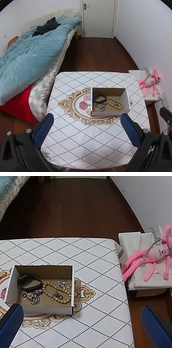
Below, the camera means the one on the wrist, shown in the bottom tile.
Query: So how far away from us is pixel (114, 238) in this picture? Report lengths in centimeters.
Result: Approximately 124.7 centimeters.
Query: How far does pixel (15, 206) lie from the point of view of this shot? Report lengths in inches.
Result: Approximately 57.8 inches.
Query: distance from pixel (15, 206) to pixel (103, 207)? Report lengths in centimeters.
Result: approx 105.5 centimeters
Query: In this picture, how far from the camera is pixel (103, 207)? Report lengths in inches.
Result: Pixel (103, 207) sits about 60.6 inches away.
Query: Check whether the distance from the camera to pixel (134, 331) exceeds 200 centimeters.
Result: No
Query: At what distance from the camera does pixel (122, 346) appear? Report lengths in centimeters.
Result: I'd say 32.9 centimeters.
